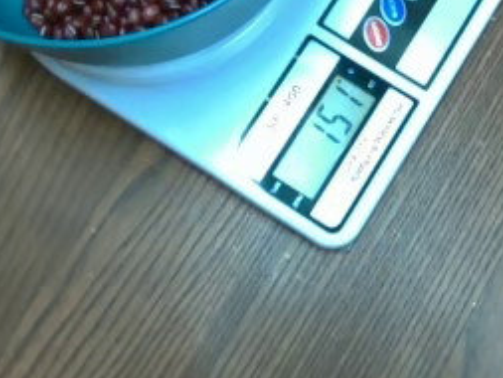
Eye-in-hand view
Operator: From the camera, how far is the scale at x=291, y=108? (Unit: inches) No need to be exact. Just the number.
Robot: 11
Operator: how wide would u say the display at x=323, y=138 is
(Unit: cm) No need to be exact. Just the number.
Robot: 2
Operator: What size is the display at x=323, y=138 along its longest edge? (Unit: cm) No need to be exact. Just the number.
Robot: 5
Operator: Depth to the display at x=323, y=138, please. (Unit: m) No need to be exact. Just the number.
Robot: 0.27
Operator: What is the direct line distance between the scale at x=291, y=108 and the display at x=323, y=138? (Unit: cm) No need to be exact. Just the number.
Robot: 2
